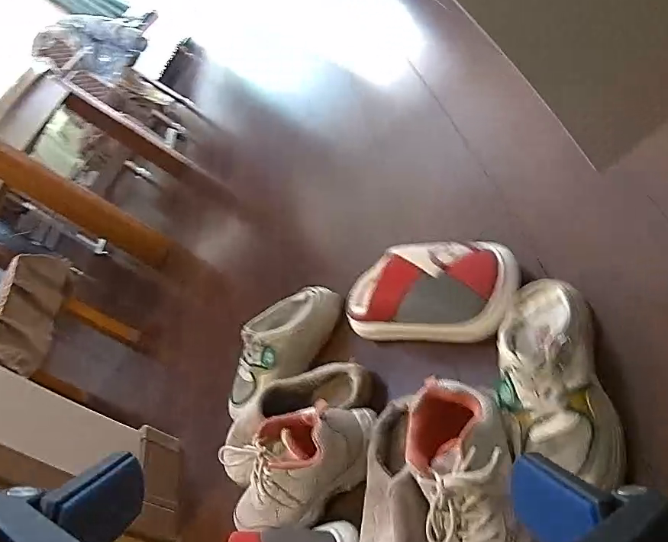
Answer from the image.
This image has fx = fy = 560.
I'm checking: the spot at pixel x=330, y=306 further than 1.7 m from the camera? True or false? False
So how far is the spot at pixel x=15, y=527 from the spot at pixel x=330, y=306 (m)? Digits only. 0.77
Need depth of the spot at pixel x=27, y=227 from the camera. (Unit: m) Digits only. 2.52
